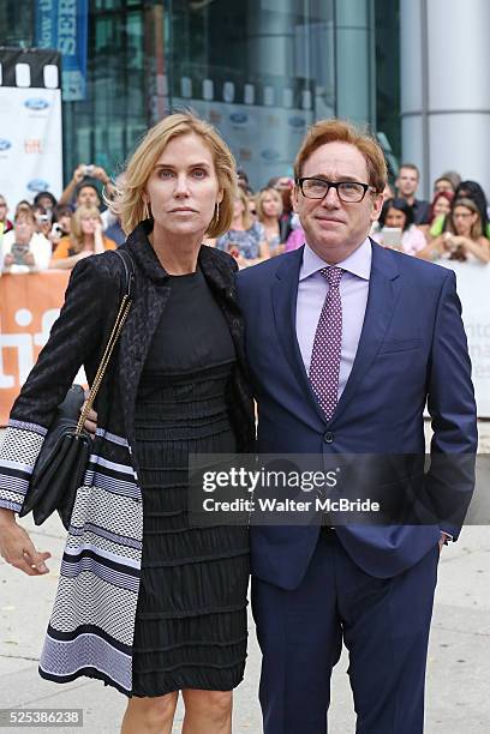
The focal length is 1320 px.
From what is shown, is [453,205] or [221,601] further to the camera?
[453,205]

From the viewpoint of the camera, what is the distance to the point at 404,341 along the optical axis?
346cm

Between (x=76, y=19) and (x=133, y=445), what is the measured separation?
664 inches

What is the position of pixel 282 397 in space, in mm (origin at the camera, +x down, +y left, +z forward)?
(81, -100, 3492)

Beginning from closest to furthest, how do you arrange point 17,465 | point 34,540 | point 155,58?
point 17,465 → point 34,540 → point 155,58

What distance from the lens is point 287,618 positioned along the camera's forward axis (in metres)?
3.52

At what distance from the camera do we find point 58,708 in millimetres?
4988

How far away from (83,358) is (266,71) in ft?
65.2

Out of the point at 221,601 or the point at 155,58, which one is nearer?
the point at 221,601

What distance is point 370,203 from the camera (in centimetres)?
351

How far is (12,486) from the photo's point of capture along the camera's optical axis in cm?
348

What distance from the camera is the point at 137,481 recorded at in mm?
3494

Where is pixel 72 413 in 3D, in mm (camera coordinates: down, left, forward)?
(124, 462, 3547)

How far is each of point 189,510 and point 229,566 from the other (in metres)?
0.20

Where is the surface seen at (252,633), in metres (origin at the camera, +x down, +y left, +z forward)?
(1.20, -0.03, 5.93)

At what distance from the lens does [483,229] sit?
1123cm

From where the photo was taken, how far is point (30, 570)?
356 centimetres

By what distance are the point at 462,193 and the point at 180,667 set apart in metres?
8.43

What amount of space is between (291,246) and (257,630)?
8483 millimetres

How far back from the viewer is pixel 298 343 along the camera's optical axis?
11.4 feet

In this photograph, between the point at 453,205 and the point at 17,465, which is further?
the point at 453,205

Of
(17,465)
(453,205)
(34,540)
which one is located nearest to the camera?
(17,465)

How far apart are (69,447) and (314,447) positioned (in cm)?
64
